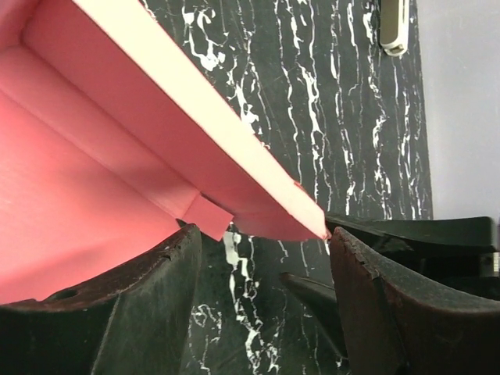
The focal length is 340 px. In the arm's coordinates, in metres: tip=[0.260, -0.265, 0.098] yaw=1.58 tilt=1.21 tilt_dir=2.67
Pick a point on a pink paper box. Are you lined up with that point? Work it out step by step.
Pink paper box: at (101, 146)
Going straight down, the gripper lands at: (158, 228)
Gap right in the image ≈ -0.038 m
Gap up in the image ≈ 0.042 m
Image right, in the arm's axes = (cos(yaw), sin(yaw)) = (cos(1.58), sin(1.58)) = (-0.009, 1.000)
Image up, in the arm's axes = (-sin(yaw), cos(yaw)) = (-1.000, -0.009)
Move = gap right · image right + gap up · image up = -0.038 · (-0.009, 1.000) + 0.042 · (-1.000, -0.009) = (-0.042, -0.038) m
Goal = tip + move = (0.260, -0.265) + (-0.042, -0.038) = (0.218, -0.303) m
Distance to move = √((-0.042)² + (-0.038)²) = 0.057 m
Lined up (within 0.02 m)? 0.057 ≥ 0.02, so no
